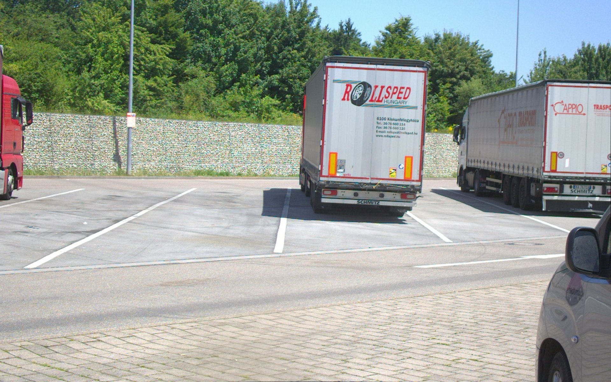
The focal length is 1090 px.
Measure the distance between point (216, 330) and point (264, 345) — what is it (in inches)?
27.9

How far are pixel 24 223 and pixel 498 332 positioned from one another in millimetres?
14827

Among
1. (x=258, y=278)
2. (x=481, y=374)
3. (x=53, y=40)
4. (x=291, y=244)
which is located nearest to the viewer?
(x=481, y=374)

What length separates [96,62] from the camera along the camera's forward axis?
170 feet

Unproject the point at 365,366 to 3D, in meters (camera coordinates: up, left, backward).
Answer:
(-1.25, -0.43, -7.61)

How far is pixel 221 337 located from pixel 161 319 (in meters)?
1.84

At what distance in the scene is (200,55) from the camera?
56.3 metres

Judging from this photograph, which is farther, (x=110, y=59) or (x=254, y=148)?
(x=254, y=148)

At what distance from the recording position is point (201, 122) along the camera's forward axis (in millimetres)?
51632

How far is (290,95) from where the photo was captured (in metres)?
59.7

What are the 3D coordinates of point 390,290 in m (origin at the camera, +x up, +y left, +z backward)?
(-1.23, -1.05, -13.08)

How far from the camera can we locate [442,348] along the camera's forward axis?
8.51 m

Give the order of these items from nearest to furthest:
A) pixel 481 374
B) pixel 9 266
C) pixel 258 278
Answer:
1. pixel 481 374
2. pixel 258 278
3. pixel 9 266

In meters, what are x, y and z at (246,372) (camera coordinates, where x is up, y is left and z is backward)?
(-1.24, 0.38, -7.33)

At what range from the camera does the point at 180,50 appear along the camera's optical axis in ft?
176

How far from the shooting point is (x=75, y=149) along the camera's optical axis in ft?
153

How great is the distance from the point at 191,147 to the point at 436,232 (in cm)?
2788

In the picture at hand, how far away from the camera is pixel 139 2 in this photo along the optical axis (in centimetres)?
5493

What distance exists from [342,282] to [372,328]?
486 cm

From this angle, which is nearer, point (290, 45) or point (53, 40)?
point (53, 40)

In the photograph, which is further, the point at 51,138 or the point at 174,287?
the point at 51,138

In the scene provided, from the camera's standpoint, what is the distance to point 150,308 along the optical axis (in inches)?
446

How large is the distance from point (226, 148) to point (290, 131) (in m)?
4.44
